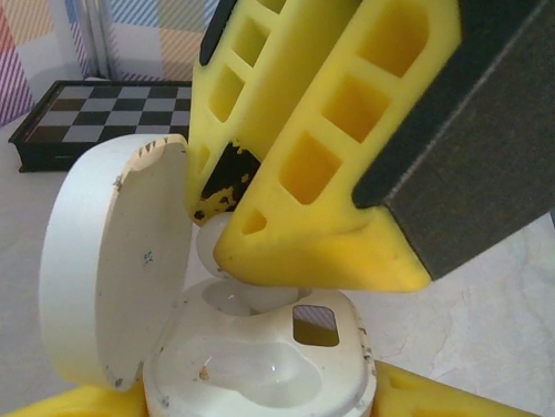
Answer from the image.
Operator: the spot at pixel (28, 64) further from lens than the spot at pixel (235, 400)
Robot: Yep.
Operator: the white pebble-shaped plastic charging case at (264, 410) further from lens than the spot at pixel (209, 287)
Robot: Nope.
Operator: the spot at pixel (72, 30) further from lens than the spot at pixel (271, 374)
Robot: Yep.
Operator: What is the depth value of the spot at pixel (440, 226)? No need to be exact.
Robot: 3 inches.
Operator: 4 inches — is the spot at pixel (342, 237) closer than that to the camera?
Robot: Yep.
Operator: How far is the spot at pixel (72, 30) located from the white pebble-shaped plastic charging case at (264, 410)? No need to be exact.
Robot: 33 inches.
